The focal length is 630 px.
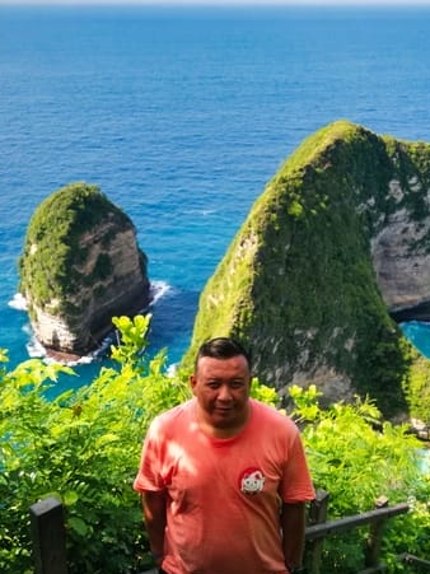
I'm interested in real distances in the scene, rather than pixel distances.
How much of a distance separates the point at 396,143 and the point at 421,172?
2875mm

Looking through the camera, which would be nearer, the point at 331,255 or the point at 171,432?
the point at 171,432

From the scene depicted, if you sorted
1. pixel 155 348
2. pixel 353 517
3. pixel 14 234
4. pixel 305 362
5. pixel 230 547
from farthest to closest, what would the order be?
pixel 14 234 > pixel 155 348 > pixel 305 362 > pixel 353 517 > pixel 230 547

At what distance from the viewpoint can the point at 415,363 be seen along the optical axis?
36.2 metres

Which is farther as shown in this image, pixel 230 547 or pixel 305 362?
pixel 305 362

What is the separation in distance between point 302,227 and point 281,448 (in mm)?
32791

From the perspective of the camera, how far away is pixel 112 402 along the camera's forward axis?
15.7 feet

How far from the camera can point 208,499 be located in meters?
3.72

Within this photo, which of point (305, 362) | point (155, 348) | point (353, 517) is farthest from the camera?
point (155, 348)

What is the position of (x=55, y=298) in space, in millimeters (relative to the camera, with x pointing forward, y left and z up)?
(41458, 10344, -714)

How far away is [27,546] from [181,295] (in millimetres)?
45206

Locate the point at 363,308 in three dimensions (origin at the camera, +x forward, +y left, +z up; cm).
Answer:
(3754, -878, -126)

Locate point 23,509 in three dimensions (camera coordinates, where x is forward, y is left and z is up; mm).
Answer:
(3793, 1113, -1291)

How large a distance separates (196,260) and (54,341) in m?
16.2

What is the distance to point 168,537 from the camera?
4013 mm

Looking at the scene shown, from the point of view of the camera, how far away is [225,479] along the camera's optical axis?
12.1 ft

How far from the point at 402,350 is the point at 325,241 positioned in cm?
777

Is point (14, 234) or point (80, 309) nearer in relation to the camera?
point (80, 309)

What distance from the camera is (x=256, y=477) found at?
12.1 feet

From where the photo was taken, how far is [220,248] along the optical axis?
2209 inches

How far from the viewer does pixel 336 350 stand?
35984 mm

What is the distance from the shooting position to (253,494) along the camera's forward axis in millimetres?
3696

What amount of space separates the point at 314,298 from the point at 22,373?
31.9 m
